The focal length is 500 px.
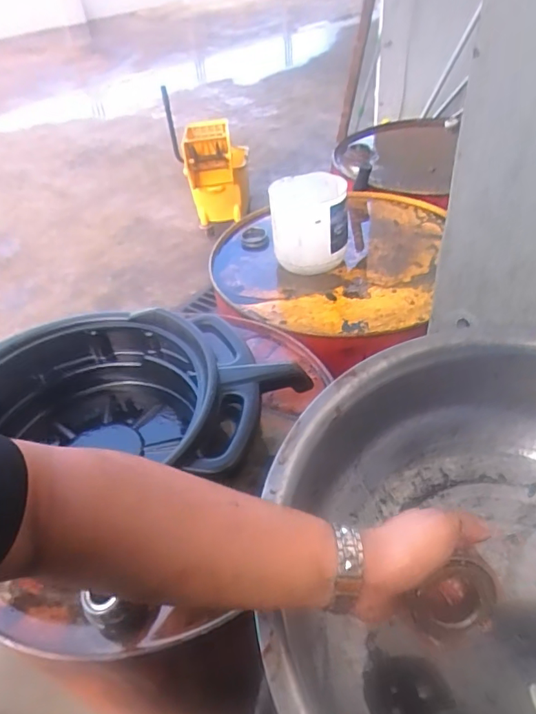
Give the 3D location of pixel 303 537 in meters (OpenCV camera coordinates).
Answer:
(0.026, 0.129, 0.357)

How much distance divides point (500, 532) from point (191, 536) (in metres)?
0.393

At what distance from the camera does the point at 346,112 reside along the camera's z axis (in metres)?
1.480

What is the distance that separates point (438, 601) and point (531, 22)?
48.7cm

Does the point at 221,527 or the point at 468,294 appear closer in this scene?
the point at 221,527

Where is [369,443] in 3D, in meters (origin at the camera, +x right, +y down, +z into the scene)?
(0.121, 0.102, 0.592)

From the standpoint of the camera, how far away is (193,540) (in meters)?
0.343

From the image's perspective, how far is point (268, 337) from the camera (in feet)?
2.857

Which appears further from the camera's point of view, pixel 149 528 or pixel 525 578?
pixel 525 578

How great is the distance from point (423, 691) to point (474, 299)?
41.9 cm

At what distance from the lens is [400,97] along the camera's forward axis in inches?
94.47

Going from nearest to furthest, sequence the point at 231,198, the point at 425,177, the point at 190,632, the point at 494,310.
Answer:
the point at 190,632 < the point at 494,310 < the point at 425,177 < the point at 231,198

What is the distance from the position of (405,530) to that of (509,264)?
34.1 cm

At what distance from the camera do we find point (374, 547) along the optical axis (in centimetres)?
36.3

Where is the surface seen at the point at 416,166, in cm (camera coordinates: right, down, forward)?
(38.3, -49.2, 128.8)

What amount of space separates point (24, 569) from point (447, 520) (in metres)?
0.305

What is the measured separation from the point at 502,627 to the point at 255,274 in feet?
2.427

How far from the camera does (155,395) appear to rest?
0.789 meters

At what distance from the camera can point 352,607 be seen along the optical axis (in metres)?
0.359

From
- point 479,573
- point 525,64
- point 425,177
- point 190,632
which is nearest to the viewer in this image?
point 479,573

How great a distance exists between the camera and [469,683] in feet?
1.560

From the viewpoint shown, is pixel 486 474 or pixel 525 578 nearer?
pixel 525 578

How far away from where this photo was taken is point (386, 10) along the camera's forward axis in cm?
209.3
